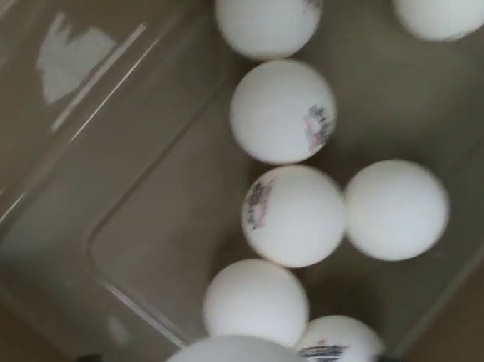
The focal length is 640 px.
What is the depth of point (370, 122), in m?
0.273
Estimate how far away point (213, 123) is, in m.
0.265
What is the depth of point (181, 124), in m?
0.263
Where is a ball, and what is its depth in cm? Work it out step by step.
Pixel: (283, 100)
Endpoints: (230, 118), (335, 106)
Span in pixels = √((335 − 230)² + (118 − 106)²) = 106 px
Actual span ≈ 4.1 cm
Distance = focal length × actual span / span in pixels = 640 × 4.1 / 106 = 24.8 cm
